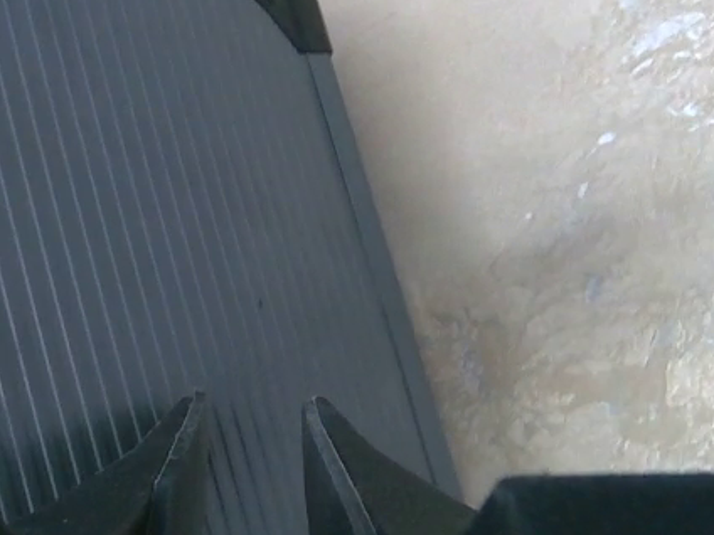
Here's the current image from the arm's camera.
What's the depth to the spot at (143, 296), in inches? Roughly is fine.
Around 6 inches.

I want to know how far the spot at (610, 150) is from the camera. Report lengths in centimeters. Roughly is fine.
Its depth is about 26 centimeters.

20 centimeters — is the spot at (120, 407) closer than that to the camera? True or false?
True

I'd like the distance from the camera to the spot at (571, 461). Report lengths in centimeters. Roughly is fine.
It's 28 centimeters away.

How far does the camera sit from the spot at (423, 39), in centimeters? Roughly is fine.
Estimated at 28 centimeters.

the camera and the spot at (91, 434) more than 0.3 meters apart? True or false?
False

